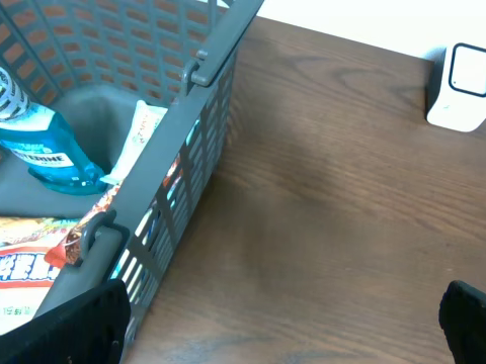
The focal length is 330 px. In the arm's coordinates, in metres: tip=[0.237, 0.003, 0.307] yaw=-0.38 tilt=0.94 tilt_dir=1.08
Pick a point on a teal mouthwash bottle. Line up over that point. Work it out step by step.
Teal mouthwash bottle: pixel (31, 130)
Where the gripper would land: (237, 336)
Offset right in the image ≈ -0.193 m
Offset up in the image ≈ 0.151 m
Image right, in the arm's axes = (cos(yaw), sin(yaw)) = (cos(-0.38), sin(-0.38)) = (0.929, -0.371)
Image up, in the arm's axes = (-sin(yaw), cos(yaw)) = (0.371, 0.929)
Move = offset right × image right + offset up × image up = -0.193 × (0.929, -0.371) + 0.151 × (0.371, 0.929) = (-0.123, 0.212) m
Target = tip + move = (0.237, 0.003) + (-0.123, 0.212) = (0.114, 0.215) m
Distance to move = √((-0.123)² + 0.212²) = 0.245 m
Lined up already (within 0.02 m)? 0.245 ≥ 0.02, so no
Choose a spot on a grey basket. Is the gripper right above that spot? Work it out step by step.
Grey basket: pixel (96, 55)
Where the gripper would land: (237, 336)
Offset right in the image ≈ -0.205 m
Offset up in the image ≈ 0.317 m
Image right, in the arm's axes = (cos(yaw), sin(yaw)) = (cos(-0.38), sin(-0.38)) = (0.929, -0.371)
Image up, in the arm's axes = (-sin(yaw), cos(yaw)) = (0.371, 0.929)
Move = offset right × image right + offset up × image up = -0.205 × (0.929, -0.371) + 0.317 × (0.371, 0.929) = (-0.073, 0.371) m
Target = tip + move = (0.237, 0.003) + (-0.073, 0.371) = (0.164, 0.374) m
Distance to move = √((-0.073)² + 0.371²) = 0.378 m
Lined up (within 0.02 m)? 0.378 ≥ 0.02, so no
